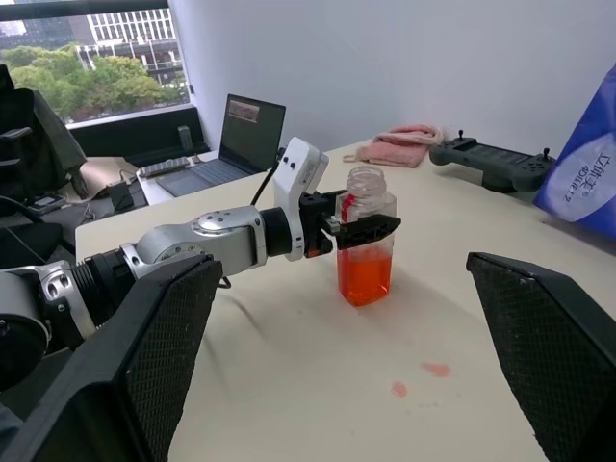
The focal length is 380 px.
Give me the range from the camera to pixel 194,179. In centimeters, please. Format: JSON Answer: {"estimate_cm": 106.6}
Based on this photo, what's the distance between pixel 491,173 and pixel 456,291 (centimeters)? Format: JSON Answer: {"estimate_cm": 29.5}
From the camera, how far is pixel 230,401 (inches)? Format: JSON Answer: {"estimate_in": 13.7}
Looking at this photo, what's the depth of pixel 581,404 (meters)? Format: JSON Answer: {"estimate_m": 0.063}
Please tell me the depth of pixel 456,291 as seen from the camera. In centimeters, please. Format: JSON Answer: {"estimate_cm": 44.9}
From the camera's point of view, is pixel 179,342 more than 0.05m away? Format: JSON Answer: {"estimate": true}
